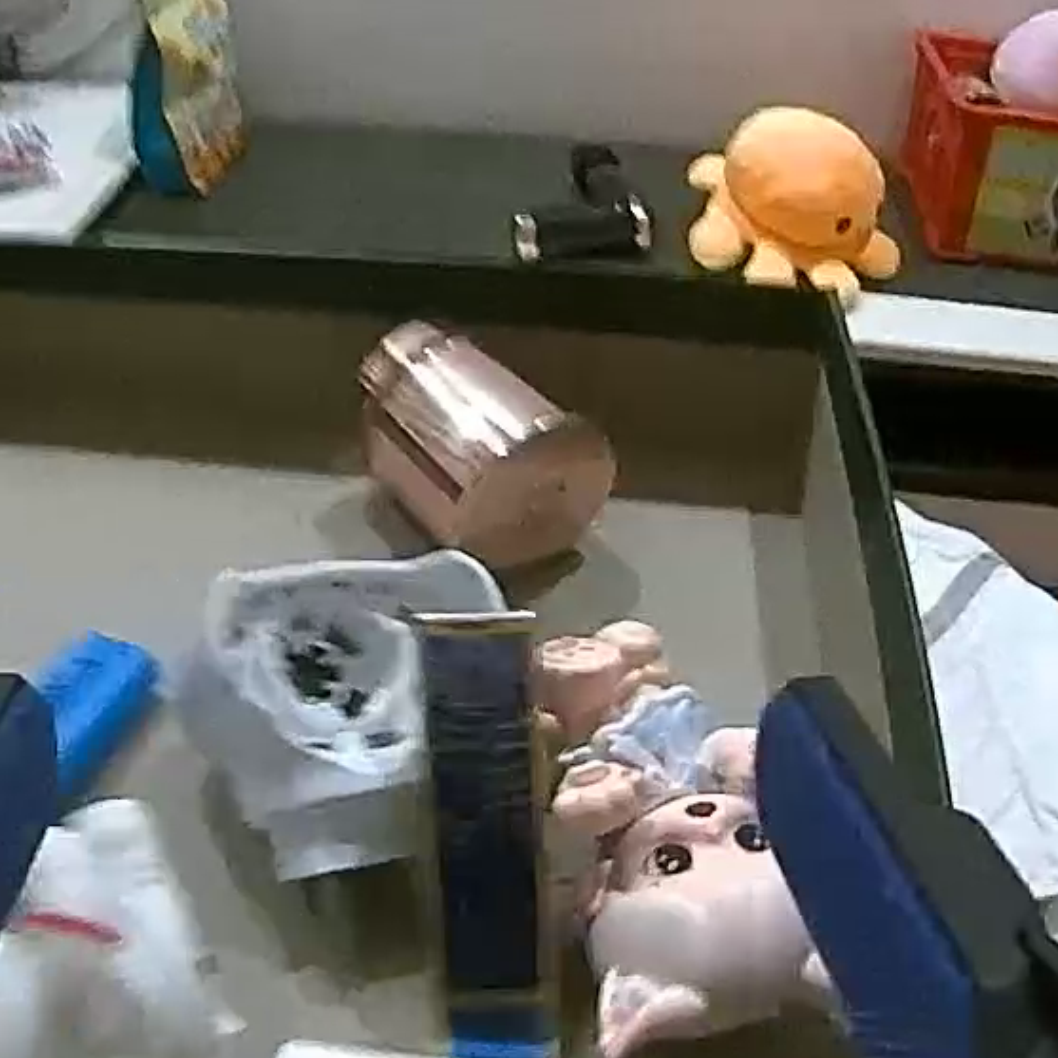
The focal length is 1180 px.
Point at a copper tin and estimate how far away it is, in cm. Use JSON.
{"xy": [489, 441], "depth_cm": 25.4}
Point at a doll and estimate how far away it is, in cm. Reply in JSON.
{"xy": [658, 848], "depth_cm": 17.8}
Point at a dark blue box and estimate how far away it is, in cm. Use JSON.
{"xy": [483, 832], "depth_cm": 17.9}
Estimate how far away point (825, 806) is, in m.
0.10
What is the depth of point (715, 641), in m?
0.26
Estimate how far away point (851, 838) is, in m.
0.09
